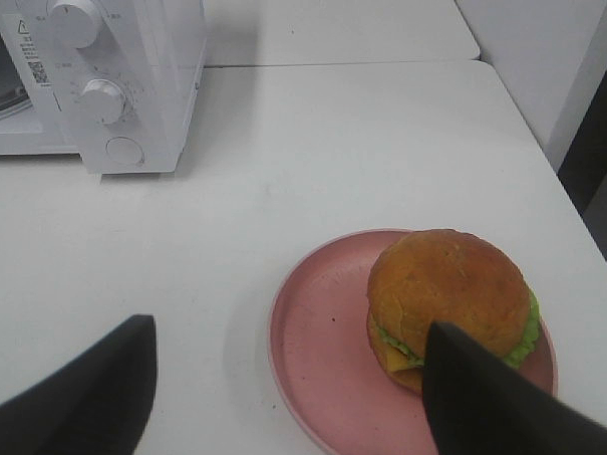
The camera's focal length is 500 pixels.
Relative to the jaws, the side-to-side position of the pink plate near column 315, row 352 is 0.020 meters to the right.
The burger near column 445, row 286 lies ahead of the gripper tips, along the gripper axis, by 0.129 meters.
The off-center distance of the burger near column 445, row 286 from the gripper centerline is 0.081 meters to the right.
Along the gripper's pointing direction, the pink plate near column 315, row 352 lies ahead of the fingertips by 0.214 meters.
